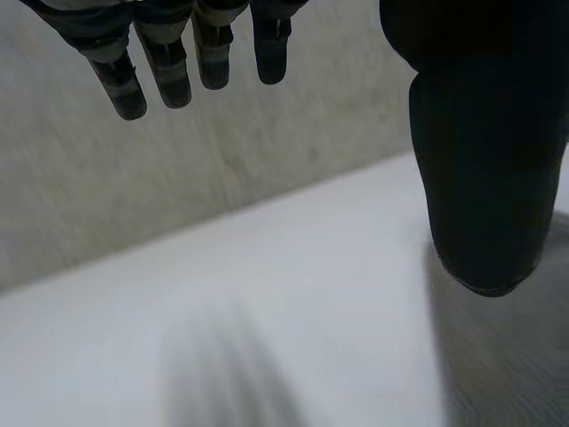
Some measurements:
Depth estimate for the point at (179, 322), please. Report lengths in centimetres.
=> 46.1 centimetres
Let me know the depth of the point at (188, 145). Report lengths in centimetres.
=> 69.0 centimetres
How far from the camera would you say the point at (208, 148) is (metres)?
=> 0.707 metres
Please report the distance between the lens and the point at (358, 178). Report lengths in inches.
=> 31.8 inches
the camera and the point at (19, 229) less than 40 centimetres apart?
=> No
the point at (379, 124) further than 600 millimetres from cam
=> Yes
